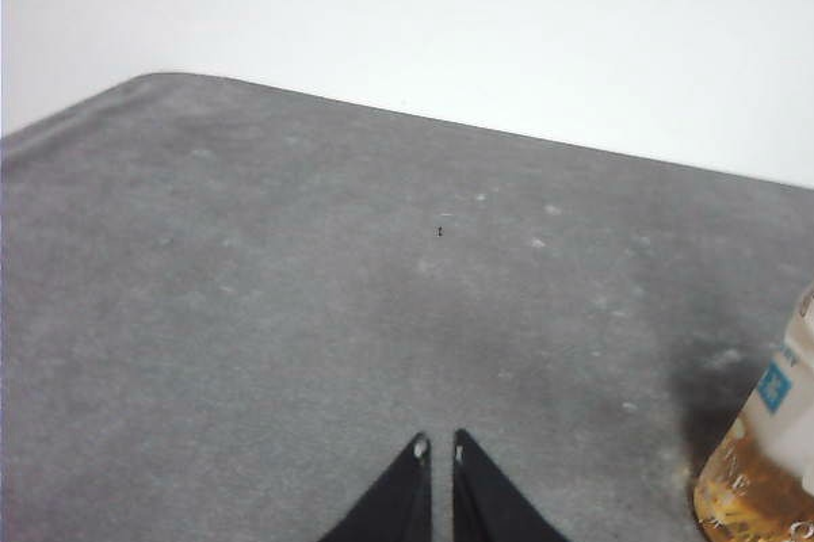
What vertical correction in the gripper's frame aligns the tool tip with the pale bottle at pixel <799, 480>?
You'd move 0.063 metres down.
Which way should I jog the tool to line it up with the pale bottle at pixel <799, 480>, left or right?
From what I can see, right.
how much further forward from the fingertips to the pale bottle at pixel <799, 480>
Estimated 0.076 metres.
